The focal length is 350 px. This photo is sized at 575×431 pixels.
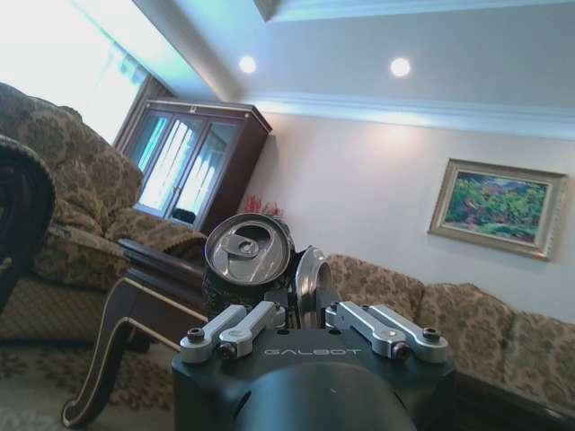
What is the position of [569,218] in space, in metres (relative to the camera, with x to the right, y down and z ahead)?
(1.907, 0.004, 2.315)

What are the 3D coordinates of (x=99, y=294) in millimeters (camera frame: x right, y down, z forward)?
(-748, 310, 1415)

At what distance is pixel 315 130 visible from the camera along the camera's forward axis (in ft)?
11.245

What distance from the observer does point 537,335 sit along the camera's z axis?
192.1 centimetres

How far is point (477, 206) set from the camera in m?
2.560

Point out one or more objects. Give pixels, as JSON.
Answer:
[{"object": "dark drink can", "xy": [248, 255]}]

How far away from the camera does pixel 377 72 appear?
9.414 feet

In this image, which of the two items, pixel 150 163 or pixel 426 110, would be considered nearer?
pixel 426 110

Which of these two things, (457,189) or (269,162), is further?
(269,162)

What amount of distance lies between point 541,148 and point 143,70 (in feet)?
13.216

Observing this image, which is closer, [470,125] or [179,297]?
[179,297]

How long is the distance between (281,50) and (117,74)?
199.1 centimetres

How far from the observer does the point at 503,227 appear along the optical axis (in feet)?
8.030

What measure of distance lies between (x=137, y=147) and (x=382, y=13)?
283.2 centimetres

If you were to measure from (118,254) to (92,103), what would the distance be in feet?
9.853

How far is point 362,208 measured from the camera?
9.629 feet

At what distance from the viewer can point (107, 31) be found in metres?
3.475

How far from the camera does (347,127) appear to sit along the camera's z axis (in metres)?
3.294
